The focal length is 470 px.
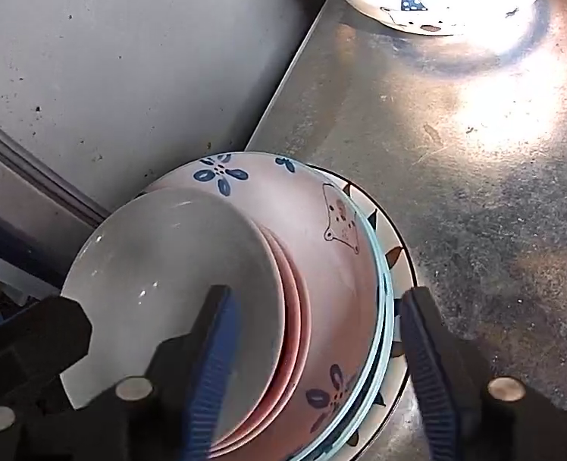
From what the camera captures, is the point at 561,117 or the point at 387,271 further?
the point at 561,117

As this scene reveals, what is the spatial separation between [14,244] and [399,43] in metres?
0.316

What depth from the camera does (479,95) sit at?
0.893ft

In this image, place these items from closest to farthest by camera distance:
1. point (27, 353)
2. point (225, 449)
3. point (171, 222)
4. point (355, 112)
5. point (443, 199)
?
point (27, 353)
point (225, 449)
point (171, 222)
point (443, 199)
point (355, 112)

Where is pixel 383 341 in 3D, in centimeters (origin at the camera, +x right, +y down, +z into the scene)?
(4.2, 4.7, 19.0)

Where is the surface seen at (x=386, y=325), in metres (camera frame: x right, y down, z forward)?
(0.044, 0.041, 0.193)

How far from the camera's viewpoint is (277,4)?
409mm

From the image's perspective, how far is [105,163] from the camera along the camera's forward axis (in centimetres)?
31.2

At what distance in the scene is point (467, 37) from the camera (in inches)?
11.69

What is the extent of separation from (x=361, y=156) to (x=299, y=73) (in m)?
0.104

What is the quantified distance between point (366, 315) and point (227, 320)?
103 mm

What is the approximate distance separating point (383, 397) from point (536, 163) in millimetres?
156

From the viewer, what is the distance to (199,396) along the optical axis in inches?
3.26

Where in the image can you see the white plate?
[168,277]

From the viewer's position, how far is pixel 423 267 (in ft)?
0.803

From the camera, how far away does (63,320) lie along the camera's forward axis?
0.109 meters

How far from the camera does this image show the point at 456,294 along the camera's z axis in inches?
9.03

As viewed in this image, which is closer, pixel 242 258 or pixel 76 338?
pixel 76 338
